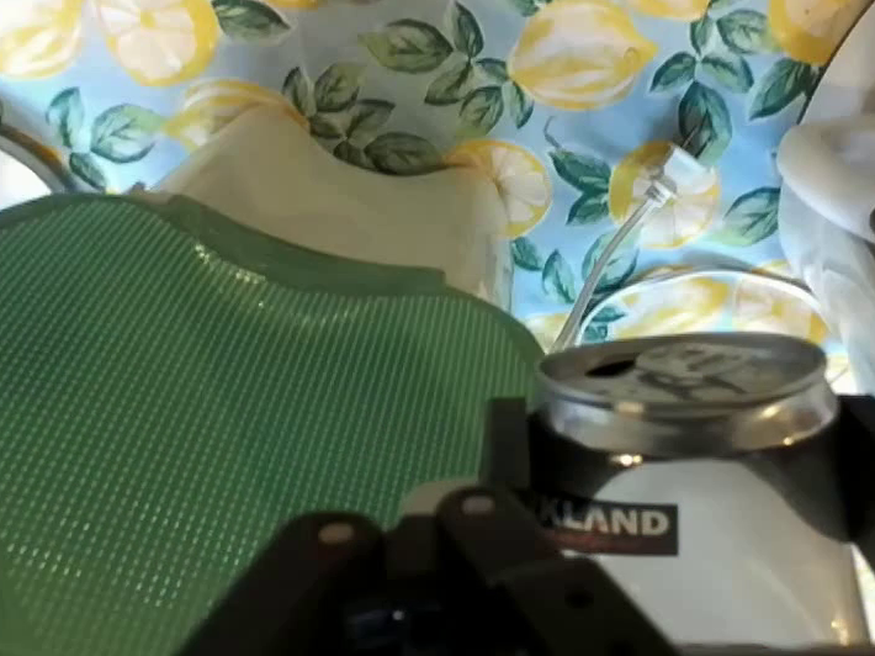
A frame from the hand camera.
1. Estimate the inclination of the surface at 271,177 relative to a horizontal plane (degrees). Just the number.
79
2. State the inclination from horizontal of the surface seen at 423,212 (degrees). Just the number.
82
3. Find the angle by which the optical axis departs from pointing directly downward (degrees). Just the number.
33
